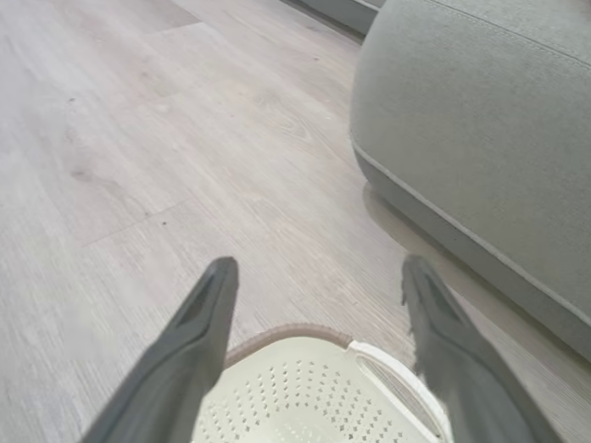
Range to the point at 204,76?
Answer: 0.996 m
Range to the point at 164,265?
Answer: 0.625 m
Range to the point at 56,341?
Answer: 0.540 m
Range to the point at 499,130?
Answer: 0.429 m
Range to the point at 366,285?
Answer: 0.608 m
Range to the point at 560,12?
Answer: 0.392 m
